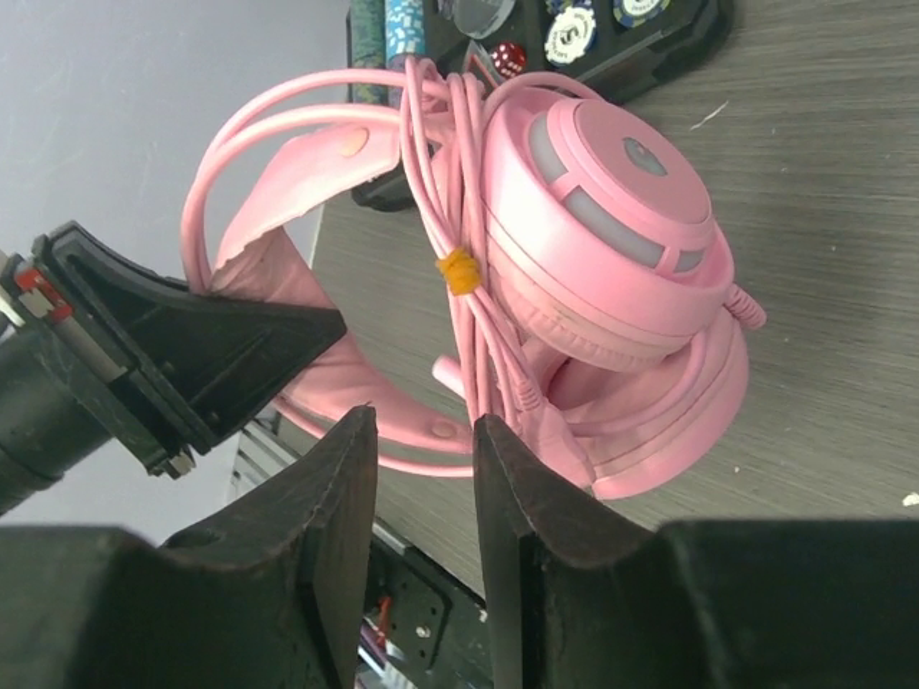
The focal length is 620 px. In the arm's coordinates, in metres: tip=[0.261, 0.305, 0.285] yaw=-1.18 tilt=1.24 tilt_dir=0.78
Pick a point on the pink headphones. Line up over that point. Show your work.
Pink headphones: at (605, 312)
Where the gripper would land: (646, 439)
Error right in the image ≈ 0.016 m (measured parallel to the ground, though from here the point appears left of the landing spot)
Error up in the image ≈ 0.036 m
Image right, in the arm's axes = (cos(yaw), sin(yaw)) = (cos(-1.18), sin(-1.18)) = (0.381, -0.925)
Image up, in the arm's axes = (-sin(yaw), cos(yaw)) = (0.925, 0.381)
Move = error right · image right + error up · image up = 0.016 · (0.381, -0.925) + 0.036 · (0.925, 0.381) = (0.039, -0.001) m
Target = tip + move = (0.261, 0.305) + (0.039, -0.001) = (0.300, 0.304) m
Distance to move = √(0.039² + (-0.001)²) = 0.039 m
Lined up to begin with (within 0.02 m)? 0.039 ≥ 0.02, so no
